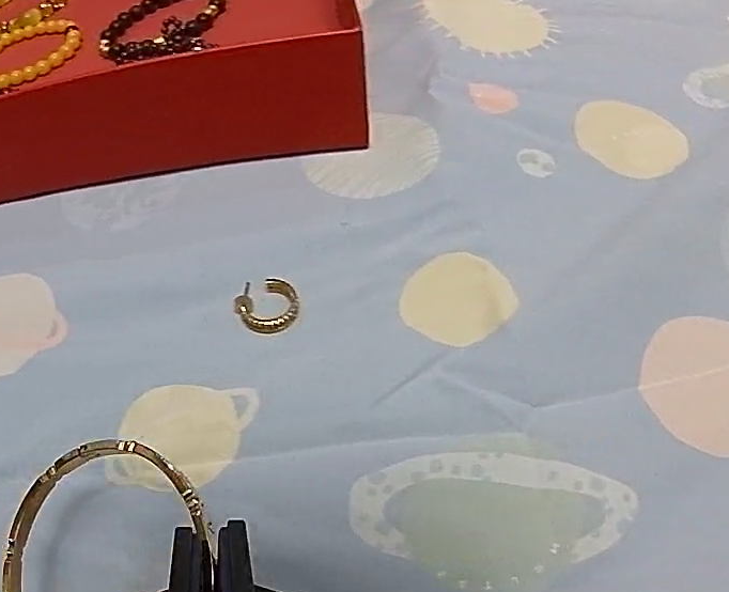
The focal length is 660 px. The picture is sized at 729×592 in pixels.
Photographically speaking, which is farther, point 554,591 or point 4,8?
point 4,8

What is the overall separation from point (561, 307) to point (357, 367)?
0.208ft

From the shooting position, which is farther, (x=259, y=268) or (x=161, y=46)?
(x=161, y=46)

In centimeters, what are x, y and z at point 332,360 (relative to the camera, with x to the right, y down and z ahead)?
(-0.9, 1.8, 18.2)

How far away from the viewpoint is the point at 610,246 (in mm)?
204

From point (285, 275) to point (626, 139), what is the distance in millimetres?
141

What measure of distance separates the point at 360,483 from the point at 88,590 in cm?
7.5

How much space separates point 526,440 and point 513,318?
0.037 metres

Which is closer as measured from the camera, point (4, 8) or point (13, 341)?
point (13, 341)

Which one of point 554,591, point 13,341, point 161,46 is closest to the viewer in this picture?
point 554,591

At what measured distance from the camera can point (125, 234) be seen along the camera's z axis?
8.48 inches

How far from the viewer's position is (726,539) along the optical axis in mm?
147

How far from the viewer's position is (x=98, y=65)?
0.287m

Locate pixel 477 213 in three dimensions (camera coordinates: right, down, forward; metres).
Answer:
(0.037, -0.027, 0.213)

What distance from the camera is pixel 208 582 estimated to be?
0.108 m

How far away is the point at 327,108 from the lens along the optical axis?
217mm

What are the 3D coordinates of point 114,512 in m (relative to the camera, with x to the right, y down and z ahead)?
(-0.064, 0.056, 0.157)

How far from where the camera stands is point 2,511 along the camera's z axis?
0.157 meters

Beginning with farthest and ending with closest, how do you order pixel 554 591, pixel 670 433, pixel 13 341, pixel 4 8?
1. pixel 4 8
2. pixel 13 341
3. pixel 670 433
4. pixel 554 591

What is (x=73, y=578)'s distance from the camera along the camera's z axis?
5.75 inches

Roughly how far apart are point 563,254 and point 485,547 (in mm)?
95

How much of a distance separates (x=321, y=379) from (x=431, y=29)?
16.7cm

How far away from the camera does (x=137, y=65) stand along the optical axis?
19.3 cm
